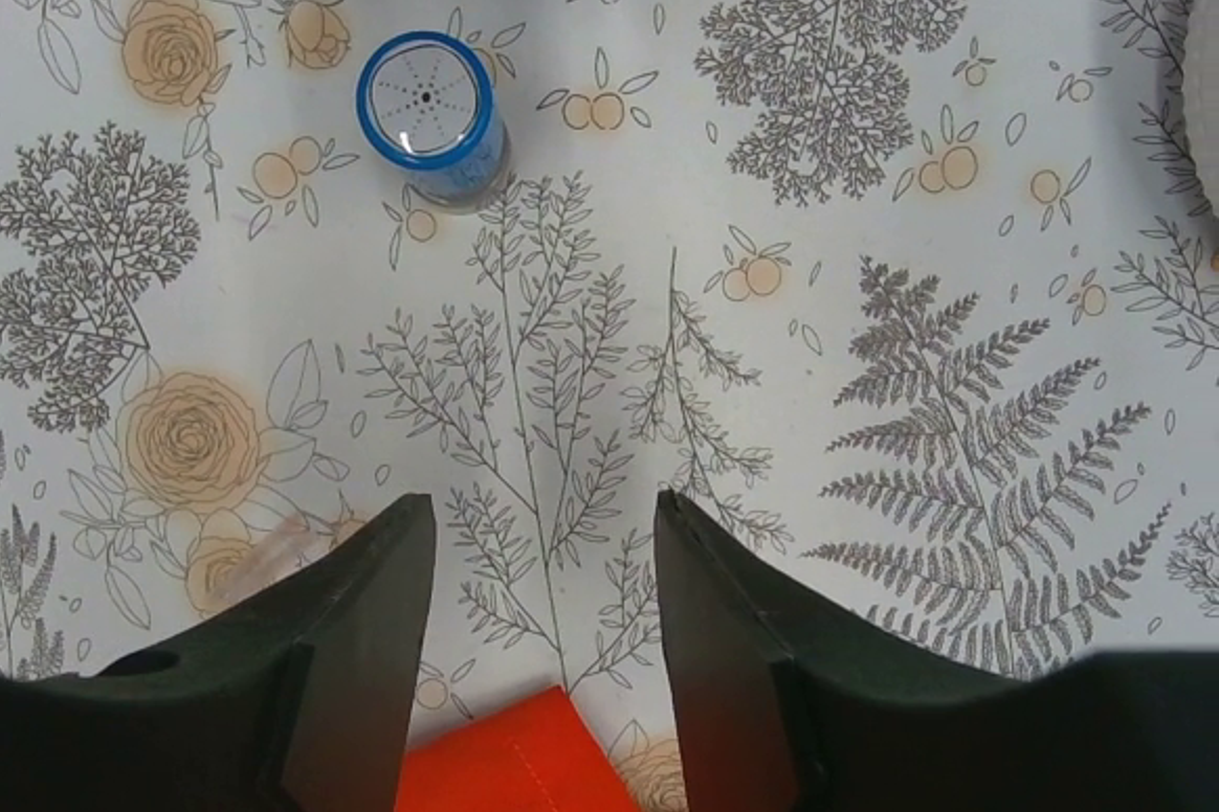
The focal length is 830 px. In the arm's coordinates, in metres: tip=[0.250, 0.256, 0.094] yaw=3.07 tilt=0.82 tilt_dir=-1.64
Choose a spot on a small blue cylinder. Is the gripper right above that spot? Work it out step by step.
Small blue cylinder: at (430, 116)
Where the gripper would land: (544, 460)
Gap right in the image ≈ -0.022 m
Gap up in the image ≈ 0.076 m
Image right, in the arm's axes = (cos(yaw), sin(yaw)) = (cos(3.07), sin(3.07)) = (-0.997, 0.072)
Image up, in the arm's axes = (-sin(yaw), cos(yaw)) = (-0.072, -0.997)
Move = gap right × image right + gap up × image up = -0.022 × (-0.997, 0.072) + 0.076 × (-0.072, -0.997) = (0.016, -0.077) m
New position = tip + move = (0.250, 0.256) + (0.016, -0.077) = (0.266, 0.179) m
Distance to move = √(0.016² + (-0.077)²) = 0.079 m
Lined up (within 0.02 m)? 0.079 ≥ 0.02, so no
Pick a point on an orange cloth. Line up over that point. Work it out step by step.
Orange cloth: at (514, 810)
Where the gripper would land: (544, 460)
Gap right in the image ≈ -0.008 m
Gap up in the image ≈ -0.095 m
Image right, in the arm's axes = (cos(yaw), sin(yaw)) = (cos(3.07), sin(3.07)) = (-0.997, 0.072)
Image up, in the arm's axes = (-sin(yaw), cos(yaw)) = (-0.072, -0.997)
Move = gap right × image right + gap up × image up = -0.008 × (-0.997, 0.072) + (-0.095) × (-0.072, -0.997) = (0.015, 0.094) m
New position = tip + move = (0.250, 0.256) + (0.015, 0.094) = (0.265, 0.350) m
Distance to move = √(0.015² + 0.094²) = 0.095 m
Already lined up (within 0.02 m)? 0.095 ≥ 0.02, so no
